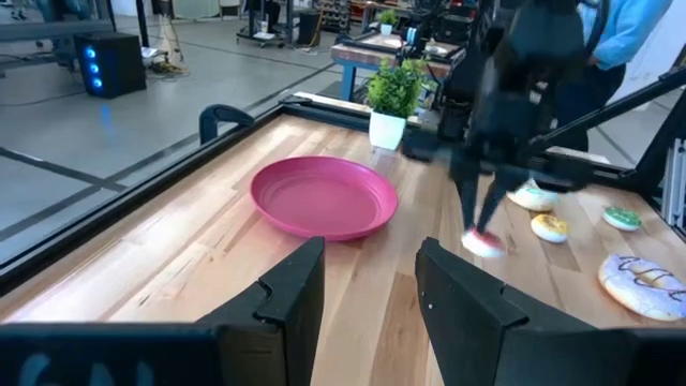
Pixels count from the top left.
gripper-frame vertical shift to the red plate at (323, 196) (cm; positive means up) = -11
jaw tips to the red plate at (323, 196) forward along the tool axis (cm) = 37
